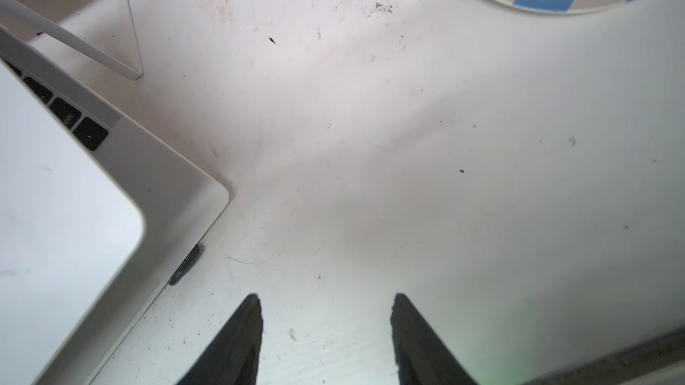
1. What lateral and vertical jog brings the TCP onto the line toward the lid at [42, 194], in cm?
12.3 cm left, then 2.8 cm up
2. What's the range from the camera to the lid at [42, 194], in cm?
11.0 cm
